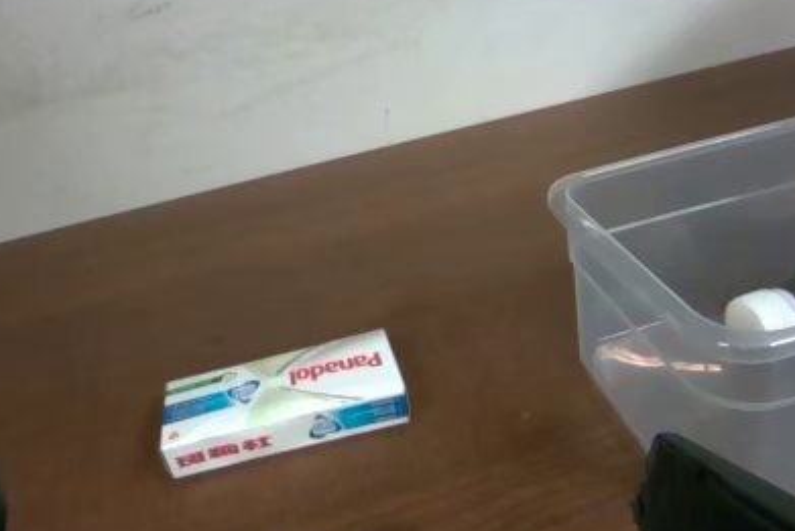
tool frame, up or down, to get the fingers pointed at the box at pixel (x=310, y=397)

down

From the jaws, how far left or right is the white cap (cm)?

right 19

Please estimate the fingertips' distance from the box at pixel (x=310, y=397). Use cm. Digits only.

24

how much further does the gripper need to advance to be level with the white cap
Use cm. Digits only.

17

